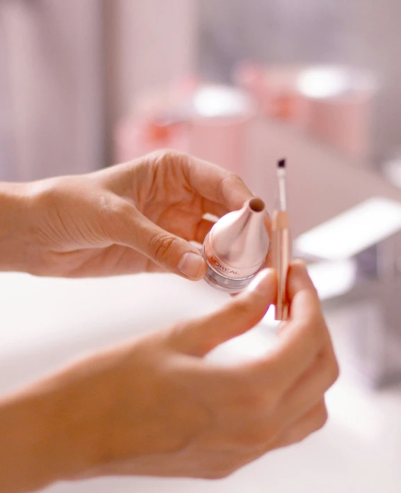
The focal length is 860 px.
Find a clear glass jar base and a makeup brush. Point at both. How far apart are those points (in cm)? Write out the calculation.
Clear glass jar base: at (226, 281), depth ≈ 50.4 cm
Makeup brush: at (281, 244), depth ≈ 48.2 cm
Gap across the image ≈ 3.7 cm
Depth gap = 50.4 - 48.2 = 2.2 cm
Distance = √(gap across the image² + depth gap²) = √(3.7² + 2.2²) = 4.3 cm
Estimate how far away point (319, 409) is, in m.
0.48
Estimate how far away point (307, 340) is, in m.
0.45
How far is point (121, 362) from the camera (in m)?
0.45
